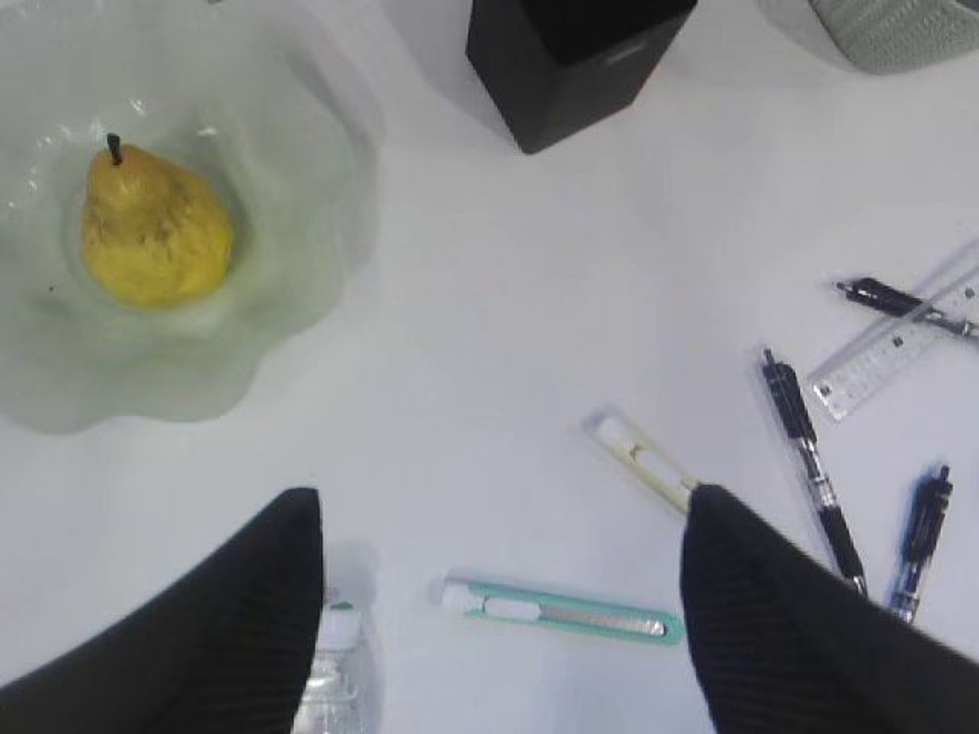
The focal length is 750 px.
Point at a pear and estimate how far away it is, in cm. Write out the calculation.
Position in the image: (158, 236)
Edges: (120, 300), (183, 167)
Apparent span = √((183 − 120)² + (300 − 167)²) = 147 px
True span ≈ 6.9 cm
Distance from the camera = focal length × true span / apparent span = 750 × 6.9 / 147 = 35.2 cm
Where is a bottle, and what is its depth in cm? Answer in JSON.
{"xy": [328, 707], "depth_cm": 38.0}
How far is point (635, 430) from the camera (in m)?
0.413
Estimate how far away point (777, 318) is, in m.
0.430
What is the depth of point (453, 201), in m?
0.421
